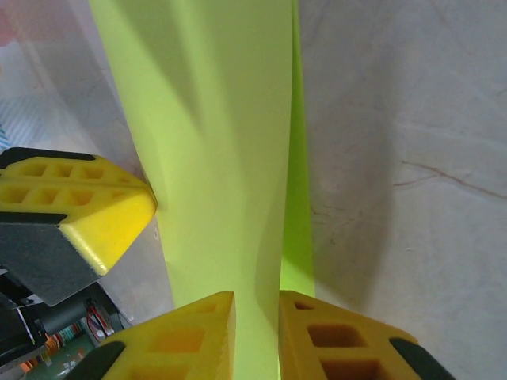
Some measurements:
**Question:** Depth of the thin lime yellow-green paper sheet at (201, 67) from the viewer, in inches? A rough figure will do.
**Answer:** around 4 inches

**Question:** If the jaws kept going straight ahead, would they pass within 2 inches of the thin lime yellow-green paper sheet at (201, 67)? Return a boolean.
**Answer:** false

